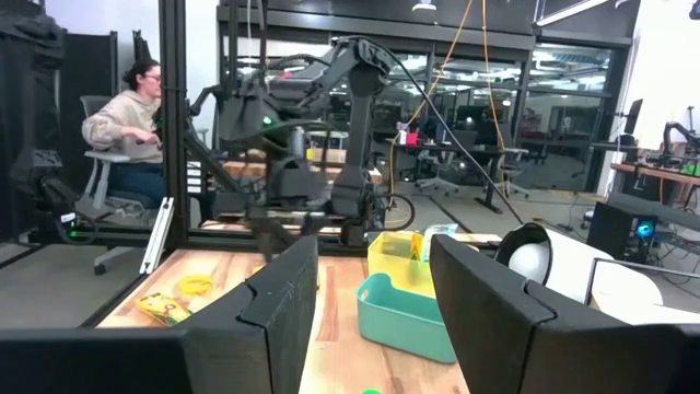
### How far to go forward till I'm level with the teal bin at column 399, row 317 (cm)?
Approx. 26.5 cm.

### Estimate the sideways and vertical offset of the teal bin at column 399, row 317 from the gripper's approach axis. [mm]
Right 55 mm, down 245 mm.

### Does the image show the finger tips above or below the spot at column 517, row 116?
Below.

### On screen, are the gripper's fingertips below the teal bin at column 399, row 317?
No.

